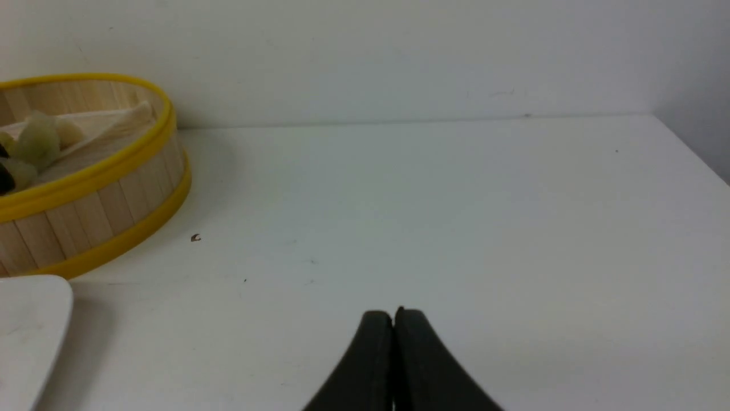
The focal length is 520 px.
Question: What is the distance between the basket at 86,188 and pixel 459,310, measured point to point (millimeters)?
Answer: I get 270 millimetres.

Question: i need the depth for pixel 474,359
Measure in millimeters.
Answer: Roughly 300 millimetres.

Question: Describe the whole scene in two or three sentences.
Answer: A mostly bare, pale surface fills the view, with a dark, pointed gripper reaching in from the bottom edge. On the left is a round, wood-slatted container with yellow bands, holding some pale greenish items, and the rounded corner of a white object sits below it. A tiny dark speck lies on the surface near the container.

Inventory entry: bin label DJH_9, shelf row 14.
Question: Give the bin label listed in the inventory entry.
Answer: DJH_9

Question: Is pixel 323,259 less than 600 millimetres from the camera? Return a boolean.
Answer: True

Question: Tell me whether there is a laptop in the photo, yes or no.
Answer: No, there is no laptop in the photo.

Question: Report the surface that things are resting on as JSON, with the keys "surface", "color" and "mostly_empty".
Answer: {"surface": "flat tabletop or counter", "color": "white", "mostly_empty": true}

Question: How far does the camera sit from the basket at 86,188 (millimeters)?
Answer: Maybe 363 millimetres.

